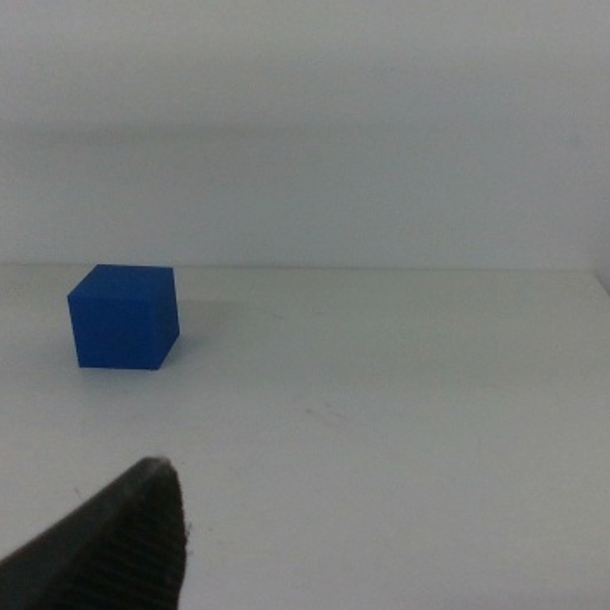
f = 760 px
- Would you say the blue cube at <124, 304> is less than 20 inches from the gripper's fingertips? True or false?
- true
